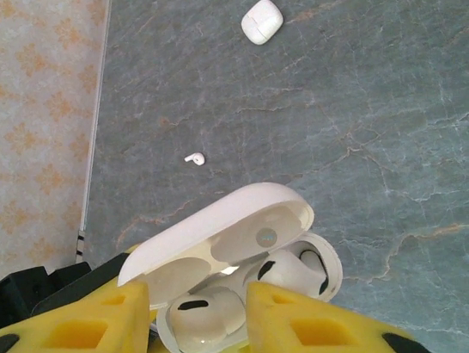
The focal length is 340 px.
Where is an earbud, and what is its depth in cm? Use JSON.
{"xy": [204, 318], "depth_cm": 9.3}
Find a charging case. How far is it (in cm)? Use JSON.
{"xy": [264, 217], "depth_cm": 8.8}
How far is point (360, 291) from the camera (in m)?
0.321
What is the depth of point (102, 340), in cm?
6.2
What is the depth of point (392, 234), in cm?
30.8
